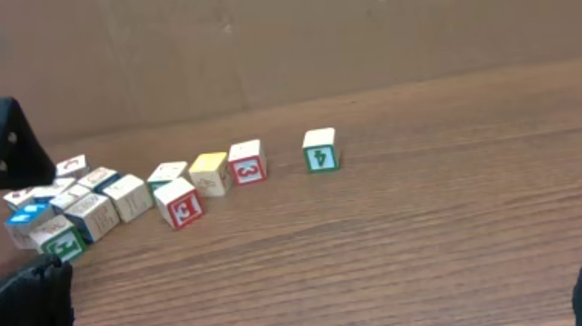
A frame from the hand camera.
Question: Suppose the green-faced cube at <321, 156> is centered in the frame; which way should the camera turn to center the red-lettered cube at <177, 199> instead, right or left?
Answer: Left.

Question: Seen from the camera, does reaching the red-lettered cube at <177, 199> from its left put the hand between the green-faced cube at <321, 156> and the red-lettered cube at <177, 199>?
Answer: No.

